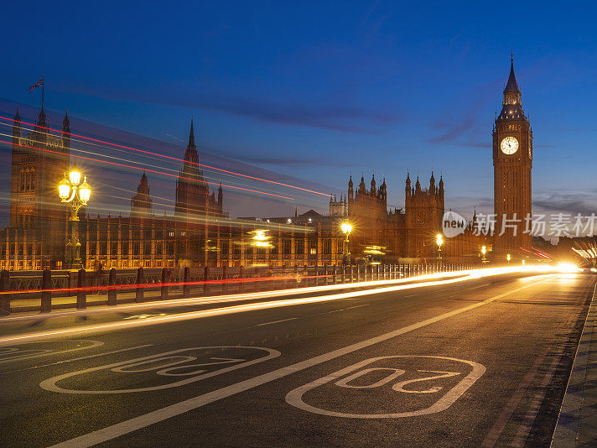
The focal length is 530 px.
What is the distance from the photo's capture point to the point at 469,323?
14411mm

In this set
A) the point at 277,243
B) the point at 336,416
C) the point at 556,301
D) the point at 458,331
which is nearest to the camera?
the point at 336,416

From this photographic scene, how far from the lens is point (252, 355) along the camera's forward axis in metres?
9.46

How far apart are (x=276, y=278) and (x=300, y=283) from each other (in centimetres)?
178

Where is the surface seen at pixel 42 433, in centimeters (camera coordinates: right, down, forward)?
(-250, 204, 517)

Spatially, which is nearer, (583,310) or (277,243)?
(583,310)

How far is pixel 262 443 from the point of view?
493 cm

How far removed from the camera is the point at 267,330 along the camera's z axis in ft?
41.9

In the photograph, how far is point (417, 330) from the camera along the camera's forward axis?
12908 mm

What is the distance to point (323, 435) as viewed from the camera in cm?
515

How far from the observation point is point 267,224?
254ft

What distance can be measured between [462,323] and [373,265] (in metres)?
32.6

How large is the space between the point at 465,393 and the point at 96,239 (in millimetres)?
76431

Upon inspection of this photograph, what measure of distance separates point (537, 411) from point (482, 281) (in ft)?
128

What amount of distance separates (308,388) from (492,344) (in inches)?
217

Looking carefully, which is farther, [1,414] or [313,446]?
[1,414]

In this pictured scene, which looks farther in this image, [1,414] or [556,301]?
[556,301]

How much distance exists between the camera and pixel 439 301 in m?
21.9

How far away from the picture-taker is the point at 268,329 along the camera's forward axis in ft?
42.9

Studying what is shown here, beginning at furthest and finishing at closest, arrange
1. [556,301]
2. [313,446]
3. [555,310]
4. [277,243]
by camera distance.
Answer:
[277,243], [556,301], [555,310], [313,446]

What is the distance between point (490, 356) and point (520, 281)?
36.5m

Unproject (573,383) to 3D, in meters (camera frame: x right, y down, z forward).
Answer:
(3.79, 2.20, 7.37)

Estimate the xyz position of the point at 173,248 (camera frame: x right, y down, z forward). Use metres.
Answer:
(-17.23, 3.41, 72.94)
